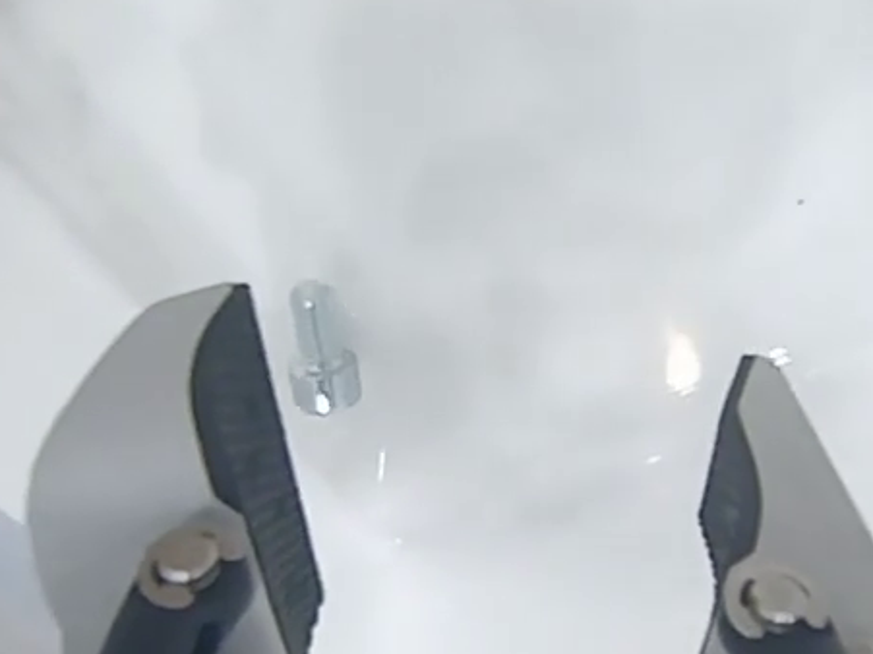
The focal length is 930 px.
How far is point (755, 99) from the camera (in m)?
0.149
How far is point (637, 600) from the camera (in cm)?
22.8
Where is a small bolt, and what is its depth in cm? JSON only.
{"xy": [326, 349], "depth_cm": 17.1}
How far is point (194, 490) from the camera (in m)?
0.101
